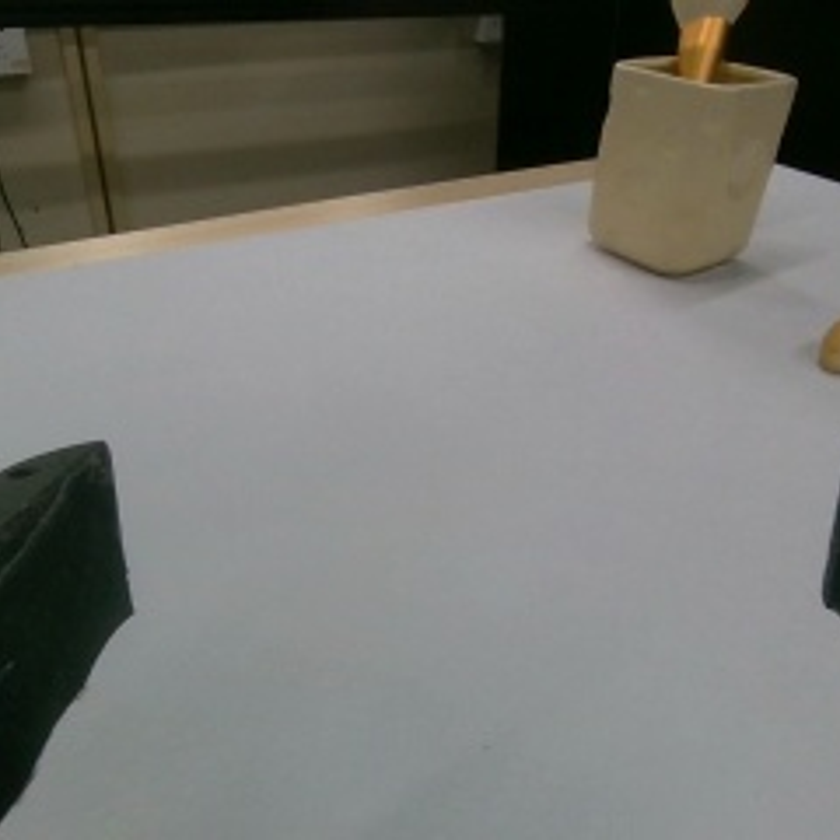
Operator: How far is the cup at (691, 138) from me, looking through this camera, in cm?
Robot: ~40.7 centimetres
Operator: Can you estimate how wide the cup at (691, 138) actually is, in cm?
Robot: ~9.5 centimetres
